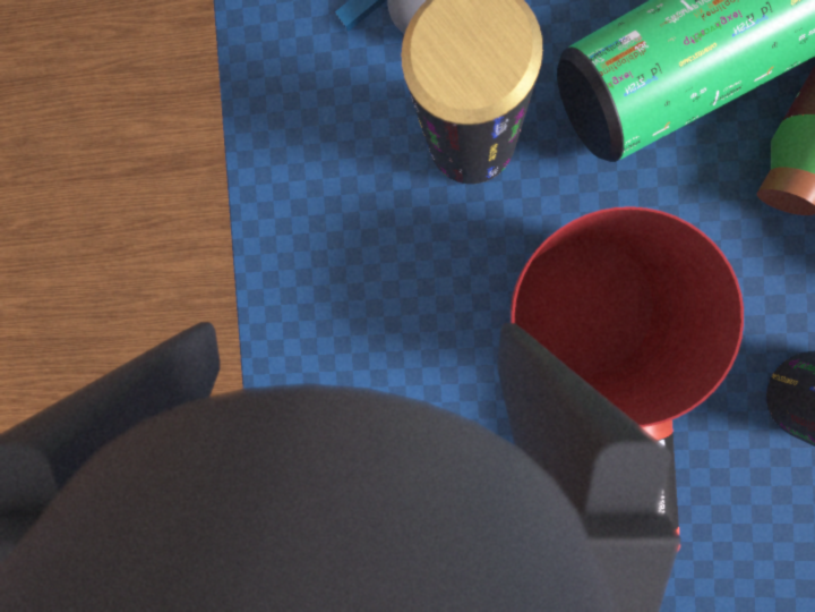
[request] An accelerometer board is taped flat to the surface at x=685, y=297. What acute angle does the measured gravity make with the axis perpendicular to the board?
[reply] Roughly 86 deg.
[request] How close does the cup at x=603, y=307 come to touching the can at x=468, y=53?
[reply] Roughly 4.8 cm.
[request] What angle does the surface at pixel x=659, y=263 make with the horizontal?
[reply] Roughly 86 deg.
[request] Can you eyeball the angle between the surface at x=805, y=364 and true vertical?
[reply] Roughly 0 deg.
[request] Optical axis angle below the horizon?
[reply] Roughly 82 deg.
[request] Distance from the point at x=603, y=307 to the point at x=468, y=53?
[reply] Roughly 18.5 cm.
